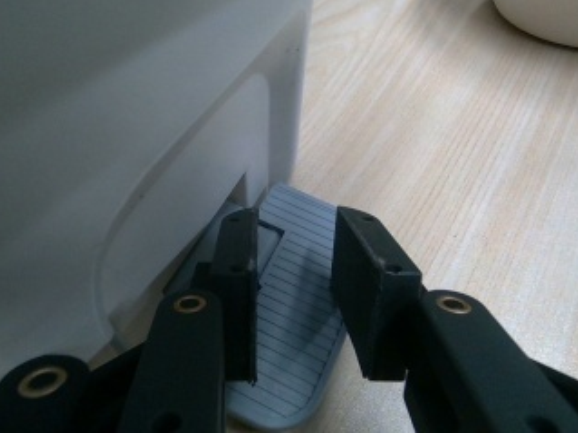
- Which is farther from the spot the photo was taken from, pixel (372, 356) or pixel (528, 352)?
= pixel (528, 352)
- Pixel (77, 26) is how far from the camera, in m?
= 0.042
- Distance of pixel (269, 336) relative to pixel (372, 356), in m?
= 0.026
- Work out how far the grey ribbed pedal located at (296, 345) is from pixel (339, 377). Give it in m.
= 0.020
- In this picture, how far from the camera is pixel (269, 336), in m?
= 0.091
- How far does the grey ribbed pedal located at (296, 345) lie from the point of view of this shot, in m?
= 0.091
